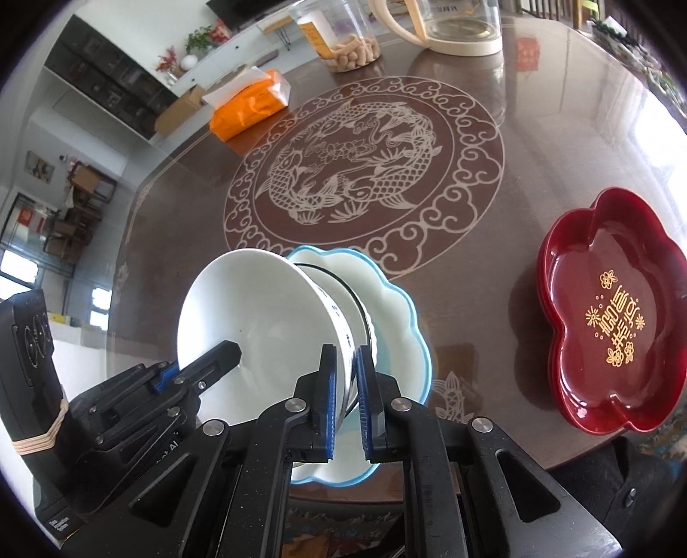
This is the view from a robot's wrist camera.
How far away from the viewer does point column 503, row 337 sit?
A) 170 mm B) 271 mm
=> A) 170 mm
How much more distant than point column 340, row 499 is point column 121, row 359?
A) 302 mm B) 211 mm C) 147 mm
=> B) 211 mm
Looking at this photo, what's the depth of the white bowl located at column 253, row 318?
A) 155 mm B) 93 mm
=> A) 155 mm
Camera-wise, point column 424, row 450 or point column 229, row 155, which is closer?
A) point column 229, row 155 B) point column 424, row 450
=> B) point column 424, row 450
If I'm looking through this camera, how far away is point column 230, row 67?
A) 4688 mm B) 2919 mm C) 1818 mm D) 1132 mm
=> C) 1818 mm
